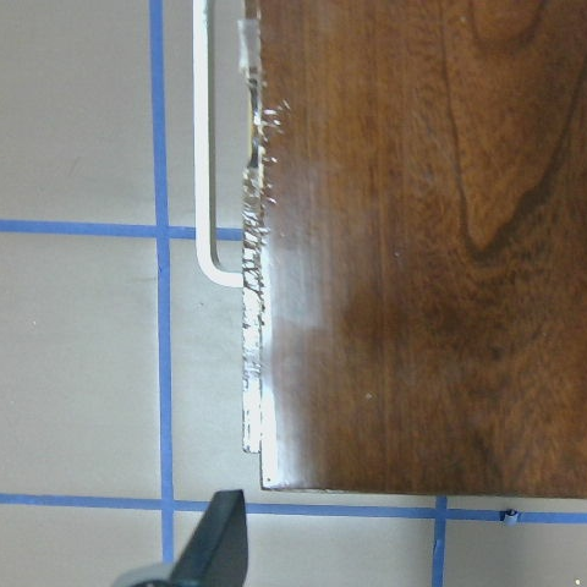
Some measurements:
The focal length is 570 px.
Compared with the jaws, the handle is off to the left.
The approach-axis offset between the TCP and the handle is 16 cm.
